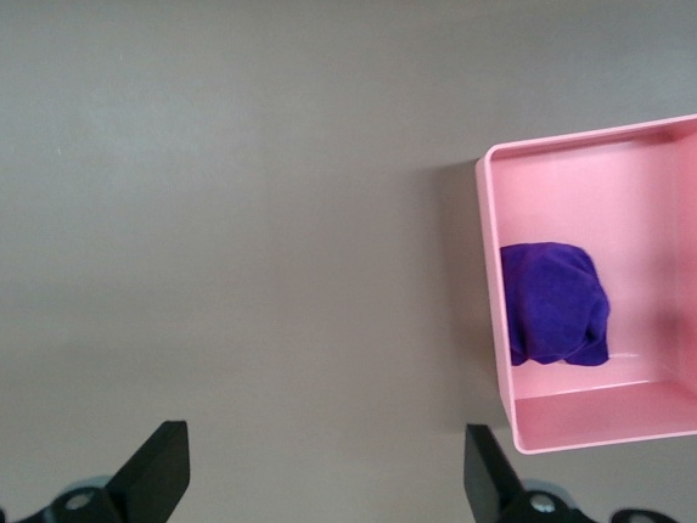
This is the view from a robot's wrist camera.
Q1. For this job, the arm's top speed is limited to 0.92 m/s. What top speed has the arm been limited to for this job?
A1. The arm's top speed is limited to 0.92 m/s.

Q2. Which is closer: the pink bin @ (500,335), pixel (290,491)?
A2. pink bin @ (500,335)

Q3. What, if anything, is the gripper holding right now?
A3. Nothing

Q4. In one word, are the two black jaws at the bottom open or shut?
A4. Open

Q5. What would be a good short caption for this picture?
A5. Purple cloth in a pink bin

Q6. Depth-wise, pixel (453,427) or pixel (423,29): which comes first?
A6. pixel (423,29)

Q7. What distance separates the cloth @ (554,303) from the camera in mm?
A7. 509

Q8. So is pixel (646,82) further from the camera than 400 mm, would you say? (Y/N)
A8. Y

